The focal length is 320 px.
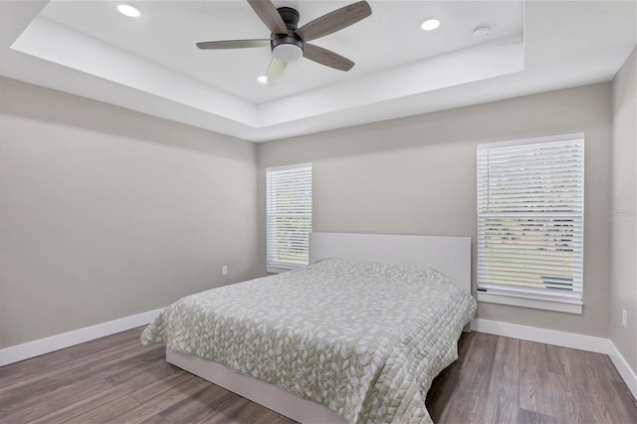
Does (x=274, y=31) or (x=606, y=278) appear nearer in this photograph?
(x=274, y=31)

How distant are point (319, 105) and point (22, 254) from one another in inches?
126

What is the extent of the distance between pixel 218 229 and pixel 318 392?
315 cm

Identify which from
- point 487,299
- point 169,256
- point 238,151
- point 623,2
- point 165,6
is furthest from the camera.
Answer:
point 238,151

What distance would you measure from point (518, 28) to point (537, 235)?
6.06ft

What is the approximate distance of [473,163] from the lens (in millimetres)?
3395

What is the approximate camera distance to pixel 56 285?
2.96 m

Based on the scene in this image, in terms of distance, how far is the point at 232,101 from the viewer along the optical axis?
3924mm

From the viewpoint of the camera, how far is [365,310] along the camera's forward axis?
7.59 feet

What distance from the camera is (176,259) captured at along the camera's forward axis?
3.97 metres

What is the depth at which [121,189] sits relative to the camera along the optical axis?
3.45 meters

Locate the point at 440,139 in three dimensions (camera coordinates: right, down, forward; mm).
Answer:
(1370, -811, 3580)

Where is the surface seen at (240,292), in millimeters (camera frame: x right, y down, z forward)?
(-683, 700, 2783)

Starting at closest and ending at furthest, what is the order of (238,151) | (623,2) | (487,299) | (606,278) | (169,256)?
1. (623,2)
2. (606,278)
3. (487,299)
4. (169,256)
5. (238,151)

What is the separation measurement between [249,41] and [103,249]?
2588 millimetres

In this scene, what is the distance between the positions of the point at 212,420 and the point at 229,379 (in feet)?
1.06

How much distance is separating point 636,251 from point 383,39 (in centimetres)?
244

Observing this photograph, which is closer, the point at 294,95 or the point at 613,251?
the point at 613,251

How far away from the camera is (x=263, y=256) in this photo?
5.11 metres

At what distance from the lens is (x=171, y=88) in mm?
3262

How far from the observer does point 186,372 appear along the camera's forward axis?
8.20ft

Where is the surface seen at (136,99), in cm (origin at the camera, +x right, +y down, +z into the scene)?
(-184, -114, 322)

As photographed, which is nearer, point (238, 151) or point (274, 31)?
point (274, 31)
